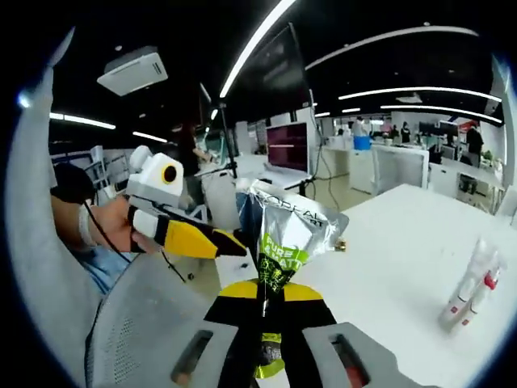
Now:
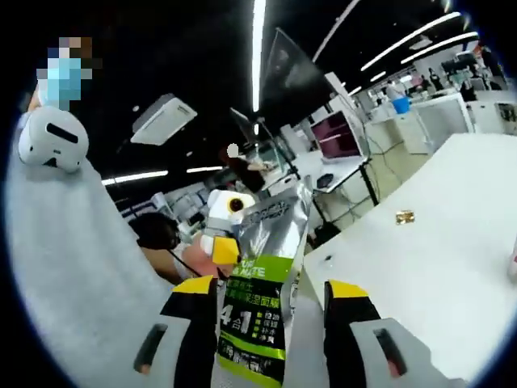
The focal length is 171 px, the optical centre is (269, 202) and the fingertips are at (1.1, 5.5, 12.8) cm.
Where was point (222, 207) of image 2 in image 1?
[156, 173]
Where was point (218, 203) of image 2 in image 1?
[153, 167]
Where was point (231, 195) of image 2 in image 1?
[169, 161]
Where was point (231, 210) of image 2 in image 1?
[164, 179]
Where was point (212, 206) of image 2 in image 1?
[146, 170]
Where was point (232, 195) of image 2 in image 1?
[169, 161]
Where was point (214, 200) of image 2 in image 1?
[150, 163]
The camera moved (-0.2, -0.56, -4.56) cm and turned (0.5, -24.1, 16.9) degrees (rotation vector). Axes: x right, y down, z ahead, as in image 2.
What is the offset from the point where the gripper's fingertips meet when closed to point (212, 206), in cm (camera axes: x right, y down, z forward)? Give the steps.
Same point in image 1: (146, 170)
Lens distortion: too large to triangulate
Estimated depth ≈ 25.4 cm
Right of the camera ≈ -8.7 cm
Down from the camera ≈ 0.6 cm
From the fingertips = (right, down, depth) − fingertips = (-8.7, 0.6, 25.4) − (1.1, 5.5, 12.8) = (-9.8, -4.9, 12.6) cm
Between the fingers? no
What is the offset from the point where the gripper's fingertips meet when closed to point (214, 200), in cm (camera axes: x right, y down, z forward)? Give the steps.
Same point in image 1: (150, 163)
Lens distortion: too large to triangulate
Estimated depth ≈ 26.7 cm
Right of the camera ≈ -8.9 cm
Down from the camera ≈ -0.5 cm
From the fingertips = (right, down, depth) − fingertips = (-8.9, -0.5, 26.7) − (1.1, 5.5, 12.8) = (-10.0, -6.0, 13.9) cm
Between the fingers? no
